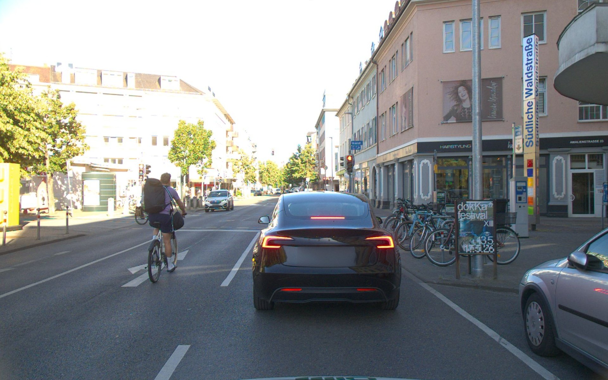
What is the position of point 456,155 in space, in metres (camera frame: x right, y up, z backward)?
(7.78, 1.58, -27.03)

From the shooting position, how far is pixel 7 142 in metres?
20.3

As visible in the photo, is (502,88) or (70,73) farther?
(70,73)

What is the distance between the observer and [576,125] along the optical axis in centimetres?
2500

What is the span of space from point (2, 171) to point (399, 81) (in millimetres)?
22194

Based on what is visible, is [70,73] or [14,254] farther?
[70,73]

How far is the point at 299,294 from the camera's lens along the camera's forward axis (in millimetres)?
5730

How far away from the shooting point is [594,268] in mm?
4078

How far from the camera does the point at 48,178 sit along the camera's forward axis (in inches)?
1538

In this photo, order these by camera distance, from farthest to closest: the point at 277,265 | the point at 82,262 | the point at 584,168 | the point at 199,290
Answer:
the point at 584,168 > the point at 82,262 > the point at 199,290 > the point at 277,265

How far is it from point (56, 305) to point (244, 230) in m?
11.9

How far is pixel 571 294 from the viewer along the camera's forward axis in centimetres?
428

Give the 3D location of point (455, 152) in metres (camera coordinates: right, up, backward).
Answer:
(7.70, 1.73, -26.80)

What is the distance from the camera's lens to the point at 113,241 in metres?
15.9

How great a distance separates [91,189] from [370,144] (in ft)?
71.9

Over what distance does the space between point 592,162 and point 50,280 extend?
24714 millimetres

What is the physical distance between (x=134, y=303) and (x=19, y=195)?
1570 centimetres

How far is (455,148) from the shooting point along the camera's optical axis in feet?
87.8

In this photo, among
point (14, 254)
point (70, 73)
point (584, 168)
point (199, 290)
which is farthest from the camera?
point (70, 73)

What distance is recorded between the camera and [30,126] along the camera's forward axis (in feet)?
69.8

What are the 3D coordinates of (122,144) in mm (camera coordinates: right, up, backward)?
(-29014, 6311, -79520)

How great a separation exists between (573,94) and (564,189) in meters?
13.5

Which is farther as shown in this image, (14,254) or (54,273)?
(14,254)
